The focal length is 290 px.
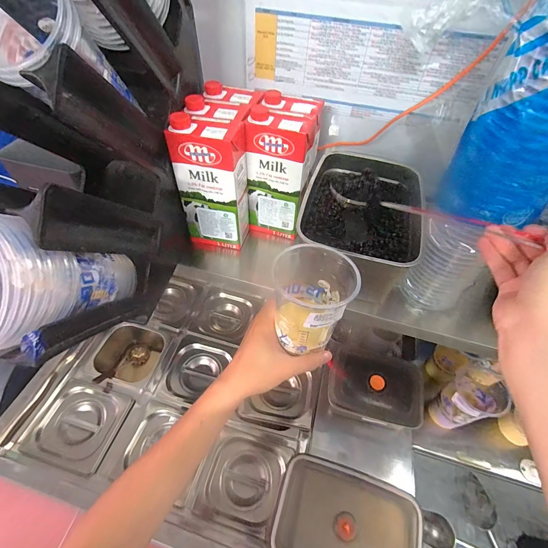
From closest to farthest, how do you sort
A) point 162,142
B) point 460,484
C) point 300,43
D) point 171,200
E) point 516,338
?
point 516,338 → point 162,142 → point 171,200 → point 300,43 → point 460,484

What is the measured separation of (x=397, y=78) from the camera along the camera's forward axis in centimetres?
50.4

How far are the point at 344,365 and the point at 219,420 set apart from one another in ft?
1.18

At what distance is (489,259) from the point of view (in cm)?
31.1

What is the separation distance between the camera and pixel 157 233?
1.389ft

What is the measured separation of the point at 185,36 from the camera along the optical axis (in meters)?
0.40

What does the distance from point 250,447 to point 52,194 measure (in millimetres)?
619

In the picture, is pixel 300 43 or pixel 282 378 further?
pixel 300 43

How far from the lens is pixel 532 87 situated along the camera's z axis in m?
0.24

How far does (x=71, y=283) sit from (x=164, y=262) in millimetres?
185

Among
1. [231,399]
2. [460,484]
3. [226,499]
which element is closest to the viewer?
[231,399]

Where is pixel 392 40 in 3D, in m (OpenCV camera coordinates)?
(0.186, -0.368, 0.464)

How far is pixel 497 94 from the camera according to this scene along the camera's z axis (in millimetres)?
280

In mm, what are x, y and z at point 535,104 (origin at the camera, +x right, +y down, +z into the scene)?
(216, -140, 244)

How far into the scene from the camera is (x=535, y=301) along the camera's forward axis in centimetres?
24.6

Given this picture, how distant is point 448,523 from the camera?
2.515 ft

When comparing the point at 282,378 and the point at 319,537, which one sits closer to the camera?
the point at 282,378

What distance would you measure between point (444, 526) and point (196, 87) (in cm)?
114.6

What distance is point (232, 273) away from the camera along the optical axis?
1.807 feet

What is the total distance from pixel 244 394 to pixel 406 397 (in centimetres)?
41.1

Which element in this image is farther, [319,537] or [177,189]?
[319,537]

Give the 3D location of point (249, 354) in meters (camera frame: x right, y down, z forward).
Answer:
(-0.029, 0.096, 0.353)

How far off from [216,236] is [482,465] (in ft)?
2.25
